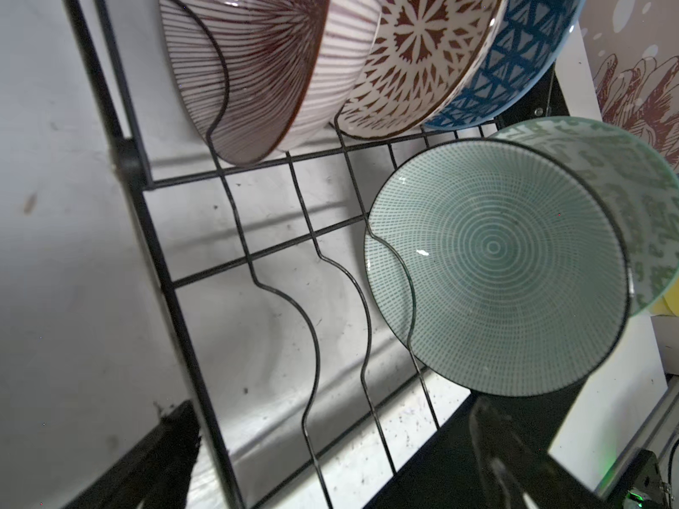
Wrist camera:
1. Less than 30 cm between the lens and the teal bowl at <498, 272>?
Yes
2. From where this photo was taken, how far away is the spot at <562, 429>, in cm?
It's 28.1 cm away.
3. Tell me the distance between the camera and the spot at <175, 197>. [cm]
About 13.3 cm.
